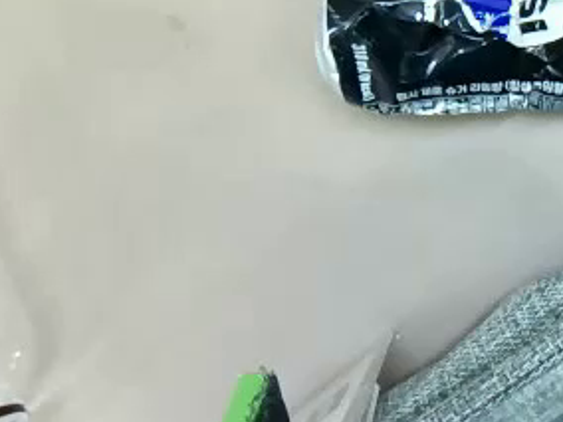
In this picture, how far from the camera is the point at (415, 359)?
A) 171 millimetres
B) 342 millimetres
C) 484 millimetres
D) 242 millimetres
D
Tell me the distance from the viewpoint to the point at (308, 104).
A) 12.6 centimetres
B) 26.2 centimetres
B
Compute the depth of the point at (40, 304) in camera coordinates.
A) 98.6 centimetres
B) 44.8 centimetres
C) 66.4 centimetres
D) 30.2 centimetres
D
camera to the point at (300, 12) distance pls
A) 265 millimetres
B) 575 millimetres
A
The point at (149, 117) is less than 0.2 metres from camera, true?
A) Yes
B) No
B
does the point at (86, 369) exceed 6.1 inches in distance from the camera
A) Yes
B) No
A
